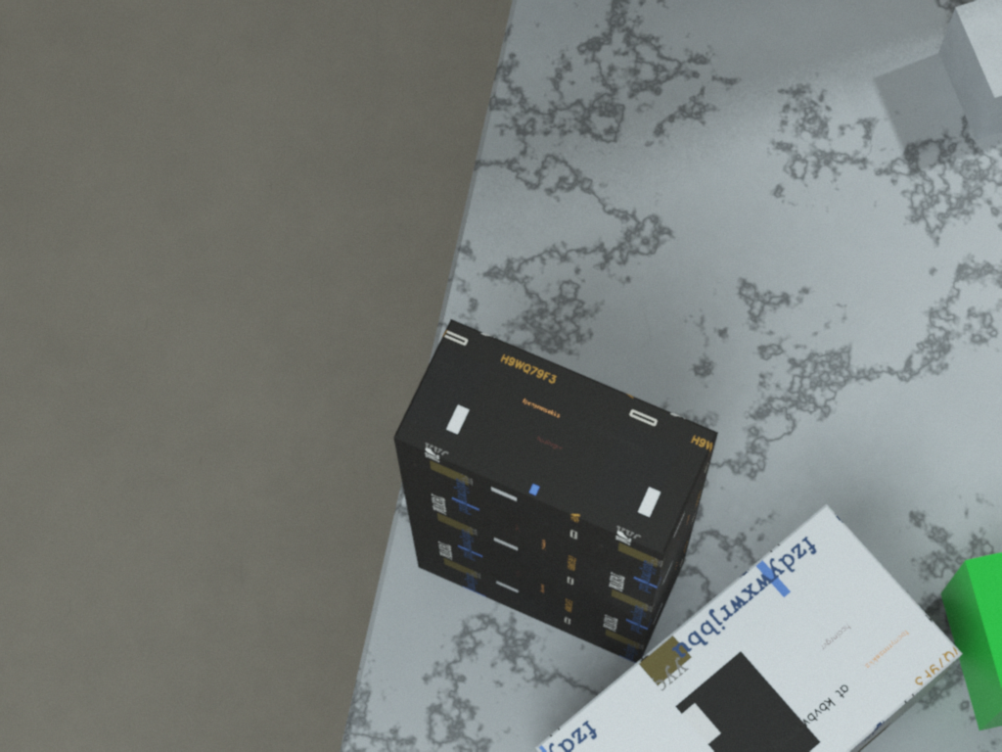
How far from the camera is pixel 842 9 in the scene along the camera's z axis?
0.918m

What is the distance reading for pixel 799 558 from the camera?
779mm

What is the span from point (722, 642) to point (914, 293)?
0.181 metres

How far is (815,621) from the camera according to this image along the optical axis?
77.2cm

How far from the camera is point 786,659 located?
0.768 m

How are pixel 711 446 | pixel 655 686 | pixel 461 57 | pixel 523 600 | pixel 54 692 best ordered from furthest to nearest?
pixel 461 57, pixel 54 692, pixel 523 600, pixel 655 686, pixel 711 446

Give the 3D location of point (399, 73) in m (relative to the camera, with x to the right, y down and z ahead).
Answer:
(-0.071, -0.212, 1.670)

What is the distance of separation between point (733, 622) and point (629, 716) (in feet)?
0.150

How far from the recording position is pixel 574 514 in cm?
68.7

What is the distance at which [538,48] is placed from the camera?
914 millimetres

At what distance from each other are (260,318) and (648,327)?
768 millimetres

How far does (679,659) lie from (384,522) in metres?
0.813

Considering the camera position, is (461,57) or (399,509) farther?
(461,57)

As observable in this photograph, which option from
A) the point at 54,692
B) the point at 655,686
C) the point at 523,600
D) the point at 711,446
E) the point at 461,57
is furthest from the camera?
the point at 461,57

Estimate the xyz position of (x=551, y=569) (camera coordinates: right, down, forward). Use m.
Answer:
(0.016, 0.062, 0.763)

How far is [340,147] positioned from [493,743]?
2.876 ft

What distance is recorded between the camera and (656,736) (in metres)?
0.761

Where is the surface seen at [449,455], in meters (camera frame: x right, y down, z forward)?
(-0.015, 0.023, 0.692)

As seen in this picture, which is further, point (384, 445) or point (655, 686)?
point (384, 445)

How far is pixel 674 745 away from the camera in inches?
29.93

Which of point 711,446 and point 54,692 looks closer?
point 711,446

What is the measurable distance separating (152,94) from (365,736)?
3.004 ft

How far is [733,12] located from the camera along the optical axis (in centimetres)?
91.8
